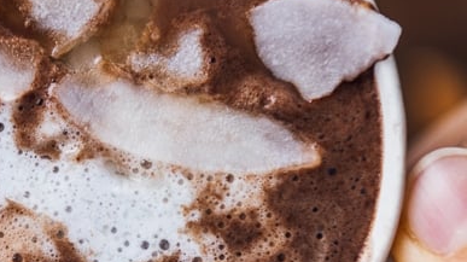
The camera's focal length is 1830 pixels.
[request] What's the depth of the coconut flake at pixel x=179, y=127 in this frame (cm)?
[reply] Roughly 25.2 centimetres.
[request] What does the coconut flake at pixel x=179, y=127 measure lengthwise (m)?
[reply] Roughly 0.037 metres.
